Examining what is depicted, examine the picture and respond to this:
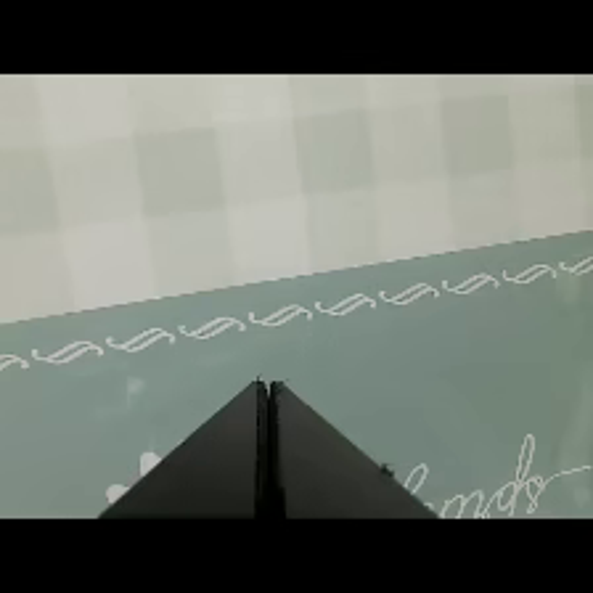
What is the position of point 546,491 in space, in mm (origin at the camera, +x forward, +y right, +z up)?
(356, 151, -103)

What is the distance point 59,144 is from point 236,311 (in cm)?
11.5

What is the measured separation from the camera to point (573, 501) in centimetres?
36.0

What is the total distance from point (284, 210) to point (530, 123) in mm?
143

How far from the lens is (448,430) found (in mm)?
342

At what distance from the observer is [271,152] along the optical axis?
31.5 cm

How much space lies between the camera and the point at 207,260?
0.313 m

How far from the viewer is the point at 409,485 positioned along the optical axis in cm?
34.1

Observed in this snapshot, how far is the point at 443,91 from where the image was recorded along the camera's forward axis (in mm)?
330

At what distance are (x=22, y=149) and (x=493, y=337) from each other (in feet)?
0.840

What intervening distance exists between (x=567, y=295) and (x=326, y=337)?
0.139 meters

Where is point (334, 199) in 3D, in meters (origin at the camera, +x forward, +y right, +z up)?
(0.323, 0.030, 0.054)

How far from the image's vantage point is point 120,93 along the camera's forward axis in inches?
11.79

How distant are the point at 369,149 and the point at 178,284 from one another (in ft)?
0.389

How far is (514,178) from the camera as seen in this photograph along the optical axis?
34.0cm

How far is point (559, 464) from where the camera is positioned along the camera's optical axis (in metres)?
0.356

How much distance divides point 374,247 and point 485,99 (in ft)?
0.323

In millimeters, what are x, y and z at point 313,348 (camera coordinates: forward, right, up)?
(326, 19, -21)
